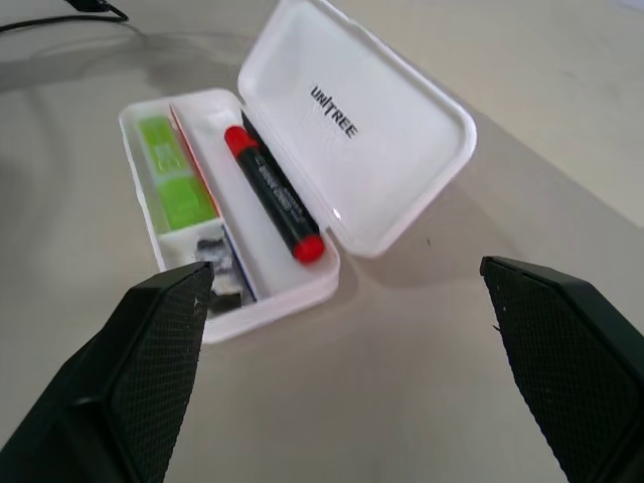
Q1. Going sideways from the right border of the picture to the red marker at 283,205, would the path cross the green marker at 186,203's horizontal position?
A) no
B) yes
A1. A

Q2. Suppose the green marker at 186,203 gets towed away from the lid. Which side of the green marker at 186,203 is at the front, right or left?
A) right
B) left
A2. B

